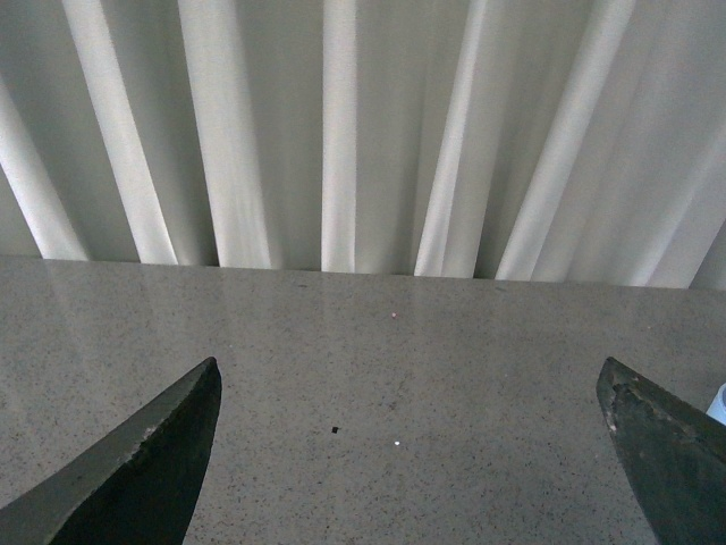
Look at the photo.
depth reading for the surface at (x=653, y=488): 3.2 inches
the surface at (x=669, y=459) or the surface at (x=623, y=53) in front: the surface at (x=669, y=459)
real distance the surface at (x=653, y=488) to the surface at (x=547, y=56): 21.4 inches
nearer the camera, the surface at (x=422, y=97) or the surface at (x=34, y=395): the surface at (x=34, y=395)
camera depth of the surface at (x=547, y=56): 20.2 inches
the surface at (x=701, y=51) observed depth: 19.2 inches
